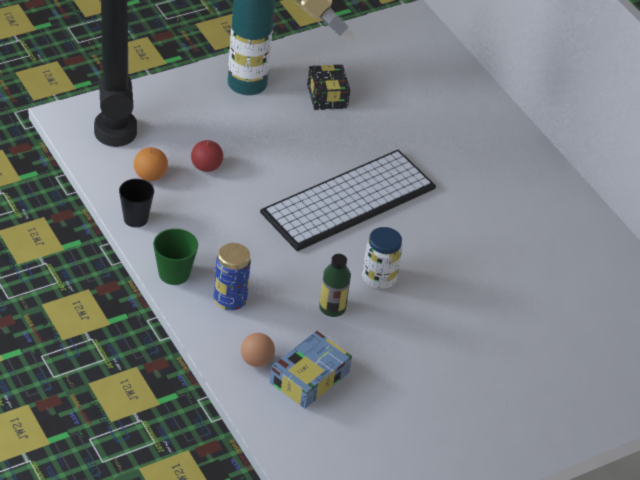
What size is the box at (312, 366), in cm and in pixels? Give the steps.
Real size ≈ 13.8 cm
Opposite edges: (283, 391), (338, 346)
Size in pixels = sqrt((338 - 283)^2 + (391 - 346)^2) = 71 px
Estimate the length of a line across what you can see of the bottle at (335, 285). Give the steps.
Real size ≈ 5.2 cm
Opposite edges: (322, 283), (348, 287)
Size in pixels = sqrt((348 - 322)^2 + (287 - 283)^2) = 26 px
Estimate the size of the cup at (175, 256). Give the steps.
Real size ≈ 10.9 cm
Opposite edges: (175, 228), (175, 284)
Size in pixels = 284 - 228 = 56 px
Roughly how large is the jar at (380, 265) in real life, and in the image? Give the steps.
Real size ≈ 12.3 cm
Opposite edges: (377, 287), (387, 227)
Size in pixels = sqrt((387 - 377)^2 + (287 - 227)^2) = 61 px
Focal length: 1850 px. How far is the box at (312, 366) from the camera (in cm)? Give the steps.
Distance from the camera = focal length * real size / size in pixels = 1850 * 13.8 / 71 = 359.6 cm
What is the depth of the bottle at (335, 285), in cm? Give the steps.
Distance from the camera = focal length * real size / size in pixels = 1850 * 5.2 / 26 = 370.0 cm
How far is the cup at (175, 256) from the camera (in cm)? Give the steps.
Distance from the camera = focal length * real size / size in pixels = 1850 * 10.9 / 56 = 360.1 cm
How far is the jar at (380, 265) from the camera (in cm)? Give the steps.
Distance from the camera = focal length * real size / size in pixels = 1850 * 12.3 / 61 = 373.0 cm
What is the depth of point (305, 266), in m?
3.679
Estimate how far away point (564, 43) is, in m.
3.854
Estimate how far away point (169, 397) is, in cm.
461.8
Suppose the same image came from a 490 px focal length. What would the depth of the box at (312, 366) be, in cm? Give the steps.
Distance from the camera = focal length * real size / size in pixels = 490 * 13.8 / 71 = 95.2 cm
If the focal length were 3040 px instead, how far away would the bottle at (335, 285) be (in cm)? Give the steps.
Distance from the camera = focal length * real size / size in pixels = 3040 * 5.2 / 26 = 608.0 cm
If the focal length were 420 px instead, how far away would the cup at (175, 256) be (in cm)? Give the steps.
Distance from the camera = focal length * real size / size in pixels = 420 * 10.9 / 56 = 81.8 cm
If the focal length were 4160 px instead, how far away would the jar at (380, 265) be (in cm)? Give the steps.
Distance from the camera = focal length * real size / size in pixels = 4160 * 12.3 / 61 = 838.8 cm
